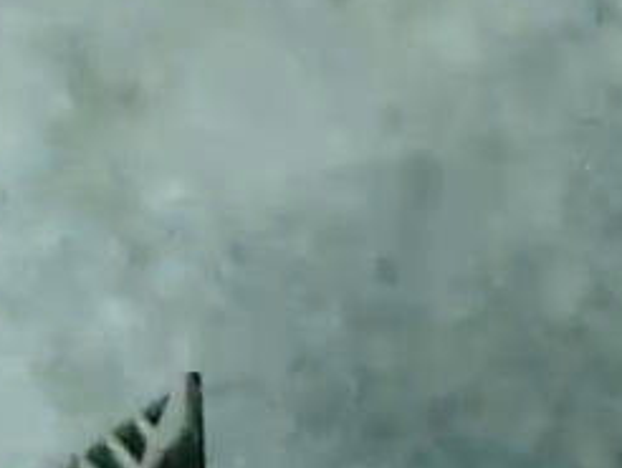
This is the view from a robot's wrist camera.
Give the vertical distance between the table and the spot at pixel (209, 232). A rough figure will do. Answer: 0 centimeters
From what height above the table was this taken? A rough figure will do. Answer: 16 centimeters
